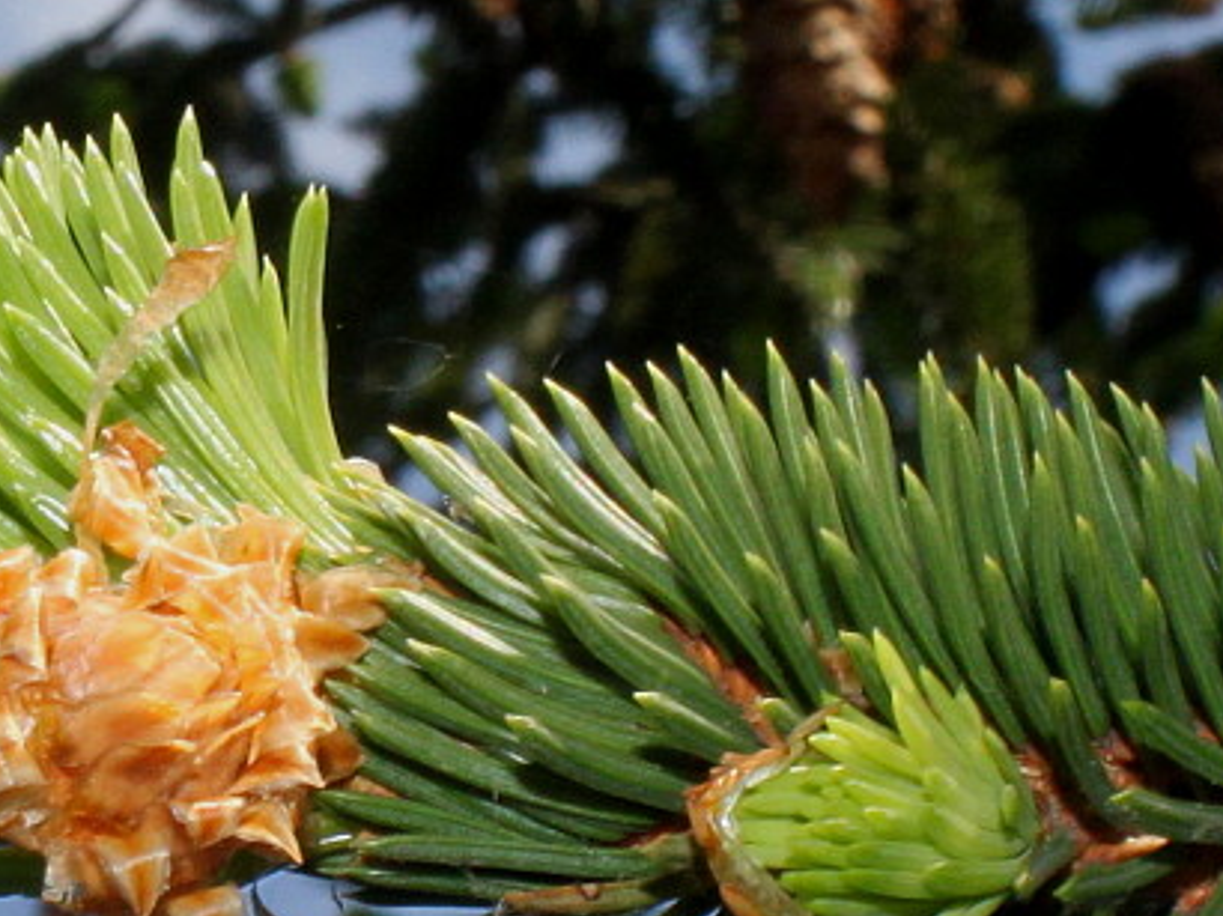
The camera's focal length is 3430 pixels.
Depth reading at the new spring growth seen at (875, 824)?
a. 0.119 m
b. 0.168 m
b. 0.168 m

